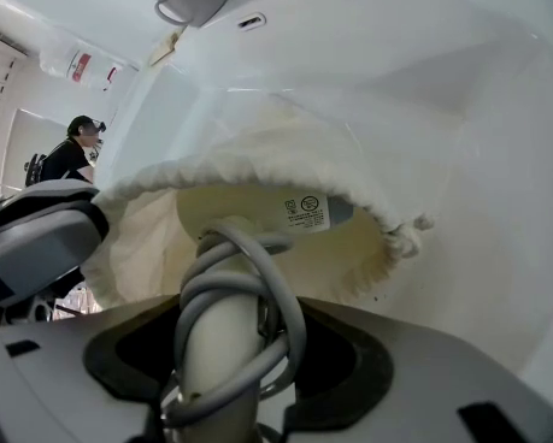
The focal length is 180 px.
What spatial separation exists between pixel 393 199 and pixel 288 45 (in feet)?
0.709

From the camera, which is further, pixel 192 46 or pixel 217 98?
pixel 217 98

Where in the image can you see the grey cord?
[280, 319]

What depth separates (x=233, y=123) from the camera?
295 mm

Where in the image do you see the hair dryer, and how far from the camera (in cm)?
(215, 360), 6.0 cm

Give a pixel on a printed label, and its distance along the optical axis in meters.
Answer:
(316,211), 0.103 meters

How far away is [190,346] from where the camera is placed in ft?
0.209

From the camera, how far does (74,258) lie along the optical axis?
47 millimetres

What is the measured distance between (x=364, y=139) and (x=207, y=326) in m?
0.218

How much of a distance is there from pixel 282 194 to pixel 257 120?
0.226 meters

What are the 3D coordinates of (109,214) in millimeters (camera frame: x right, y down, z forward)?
(-73, -2, 59)

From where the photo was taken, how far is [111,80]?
0.659m

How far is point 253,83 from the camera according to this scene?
274 mm

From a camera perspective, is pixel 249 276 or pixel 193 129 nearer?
pixel 249 276

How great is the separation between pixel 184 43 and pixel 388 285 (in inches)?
19.20

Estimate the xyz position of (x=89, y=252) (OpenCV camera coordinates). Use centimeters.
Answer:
(-7.8, 1.5, 5.2)

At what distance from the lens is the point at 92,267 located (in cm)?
6.5

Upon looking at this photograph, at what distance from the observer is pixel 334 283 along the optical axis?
0.153 m

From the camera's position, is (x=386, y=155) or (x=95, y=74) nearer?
(x=386, y=155)

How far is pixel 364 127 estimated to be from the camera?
18.6 centimetres
